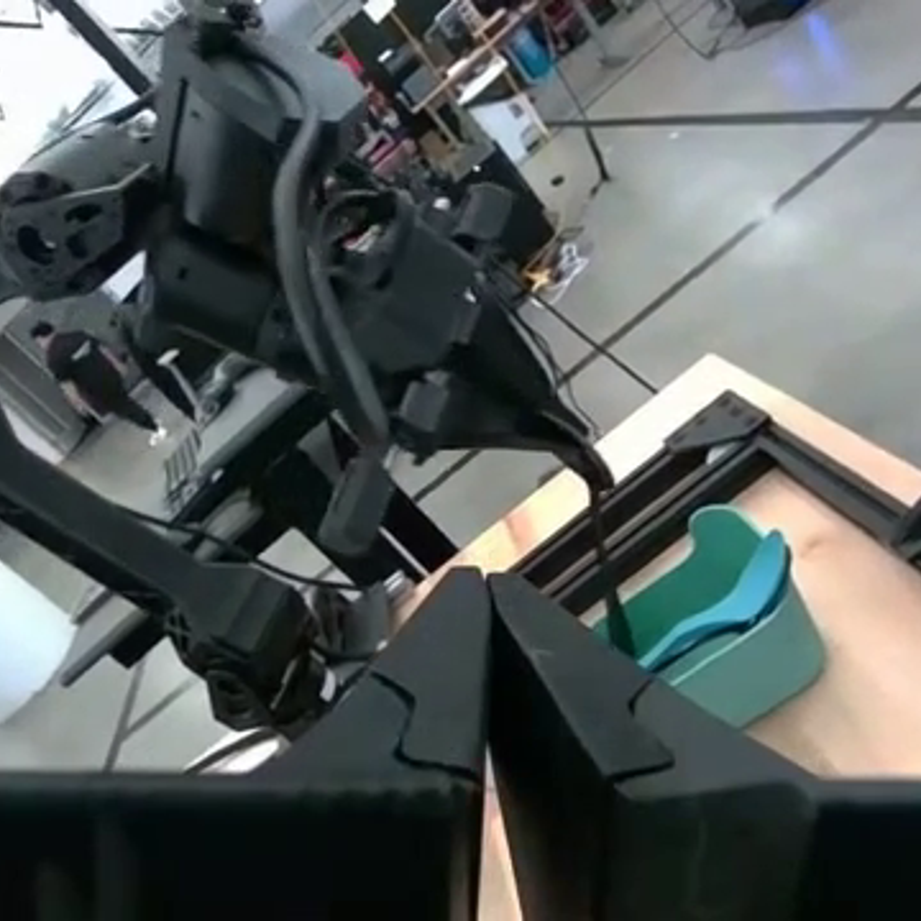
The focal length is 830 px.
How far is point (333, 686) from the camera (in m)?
0.638
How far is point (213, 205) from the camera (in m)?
0.328
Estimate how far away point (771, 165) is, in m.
3.101
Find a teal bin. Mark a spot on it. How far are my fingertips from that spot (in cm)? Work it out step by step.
Where the fingertips would meet: at (488, 604), depth ≈ 10.9 cm
Teal bin: at (753, 666), depth ≈ 41.0 cm
Forward = object depth - fingertip depth = 41.0 - 10.9 = 30.1 cm
Right of the fingertips ≈ 16.1 cm
Down from the fingertips ≈ 8.3 cm
Distance = √(forward² + right² + down²) = √(30.1² + 16.1² + 8.3²) = 35.1 cm
